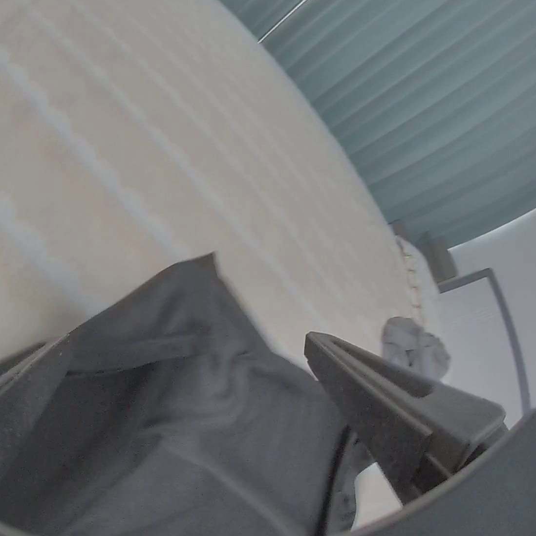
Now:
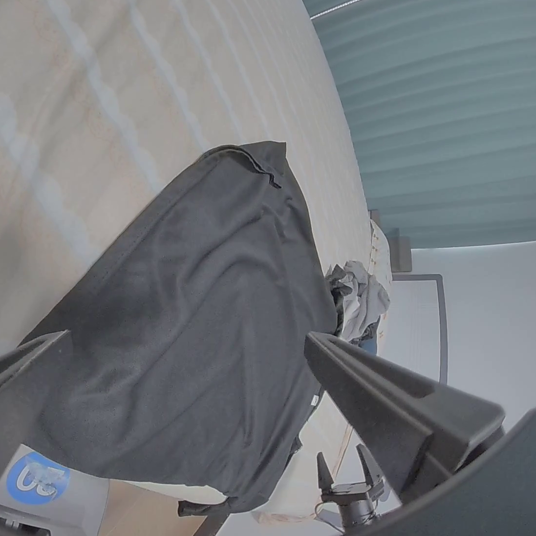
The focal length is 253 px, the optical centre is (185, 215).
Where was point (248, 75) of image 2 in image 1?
[102, 151]
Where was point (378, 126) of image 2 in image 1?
[373, 128]
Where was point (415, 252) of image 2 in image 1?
[454, 251]
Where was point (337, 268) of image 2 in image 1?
hidden
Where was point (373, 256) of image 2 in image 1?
[412, 279]
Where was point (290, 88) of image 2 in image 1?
[225, 132]
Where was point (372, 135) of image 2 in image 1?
[369, 140]
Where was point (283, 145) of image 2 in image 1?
[206, 259]
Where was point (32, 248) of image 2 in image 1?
out of view
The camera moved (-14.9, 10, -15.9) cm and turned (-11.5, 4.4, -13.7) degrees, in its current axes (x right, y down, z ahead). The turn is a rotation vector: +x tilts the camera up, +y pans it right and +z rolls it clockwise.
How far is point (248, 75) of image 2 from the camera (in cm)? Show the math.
In image 1: (102, 151)
Lens distortion: too large to triangulate
Estimated depth ≈ 32.6 cm
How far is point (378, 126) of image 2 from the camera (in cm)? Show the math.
In image 1: (373, 128)
Lens distortion: too large to triangulate
Estimated depth ≈ 124.1 cm
